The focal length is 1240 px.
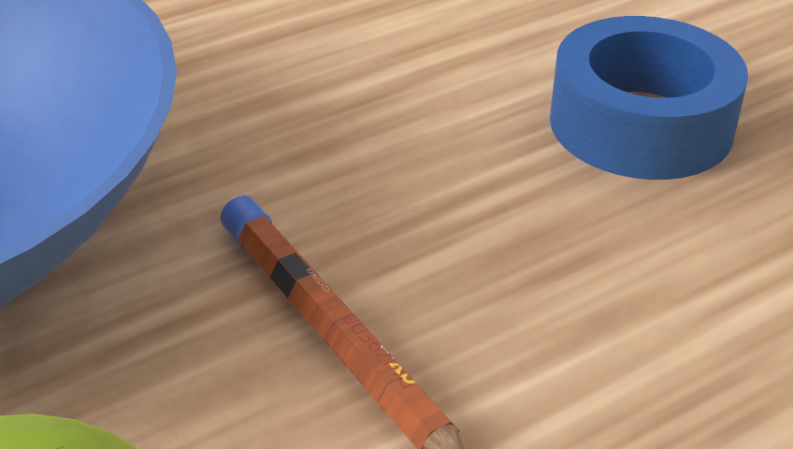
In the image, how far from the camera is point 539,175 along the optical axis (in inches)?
12.26

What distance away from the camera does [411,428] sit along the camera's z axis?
237 millimetres

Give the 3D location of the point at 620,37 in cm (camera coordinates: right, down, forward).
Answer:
(6.0, -5.0, 33.0)

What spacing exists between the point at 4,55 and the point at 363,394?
13.7 cm

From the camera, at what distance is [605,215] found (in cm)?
29.9

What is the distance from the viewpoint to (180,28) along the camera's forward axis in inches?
14.33

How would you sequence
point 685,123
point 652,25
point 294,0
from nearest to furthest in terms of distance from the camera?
point 685,123 < point 652,25 < point 294,0

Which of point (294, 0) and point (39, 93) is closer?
point (39, 93)

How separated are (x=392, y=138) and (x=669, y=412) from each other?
10.9 cm

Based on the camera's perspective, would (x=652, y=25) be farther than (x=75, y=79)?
Yes

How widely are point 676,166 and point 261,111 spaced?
0.109 m

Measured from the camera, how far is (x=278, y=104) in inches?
13.15

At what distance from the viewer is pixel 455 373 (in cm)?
25.8

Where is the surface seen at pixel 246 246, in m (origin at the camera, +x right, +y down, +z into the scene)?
(-0.034, 0.005, 0.280)

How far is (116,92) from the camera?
29.4cm

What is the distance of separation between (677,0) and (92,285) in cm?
20.4

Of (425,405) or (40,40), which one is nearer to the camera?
(425,405)

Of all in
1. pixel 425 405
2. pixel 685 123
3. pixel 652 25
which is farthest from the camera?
pixel 652 25

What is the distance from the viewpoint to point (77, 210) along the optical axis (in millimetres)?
233

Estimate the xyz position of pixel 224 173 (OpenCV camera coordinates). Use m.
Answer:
(-0.043, -0.013, 0.310)

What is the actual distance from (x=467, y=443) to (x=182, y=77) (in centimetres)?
15.0

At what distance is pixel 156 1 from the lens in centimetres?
37.6
